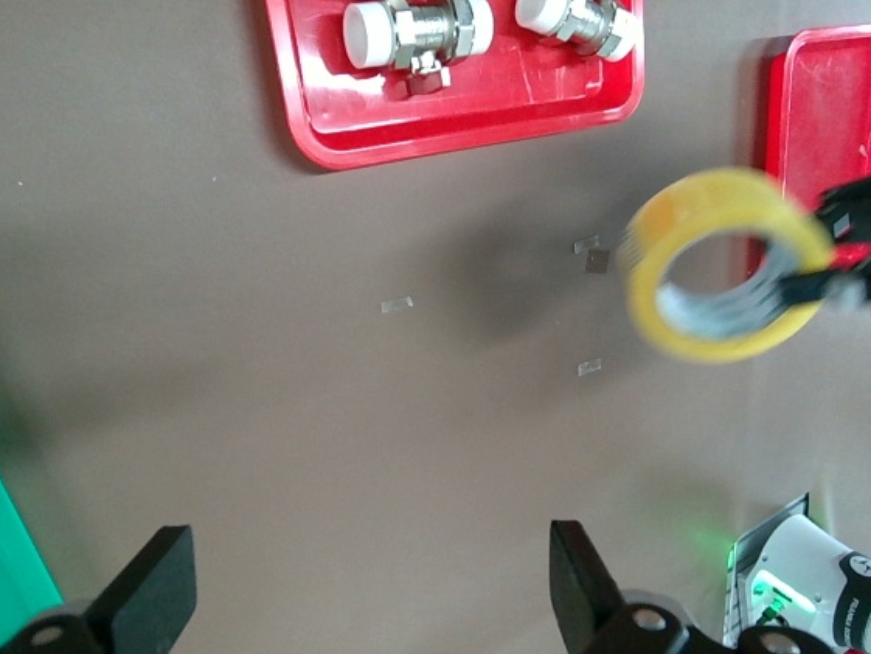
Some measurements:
Is the red tray located at (530, 89) to the gripper's left or to its right? -> right
Q: in the gripper's frame, how should the end effector translate to align with the tape roll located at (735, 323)? -> right: 23.9 cm, then up: 2.7 cm
What depth does the camera see the red tray located at (530, 89) at? -> 51.0 cm
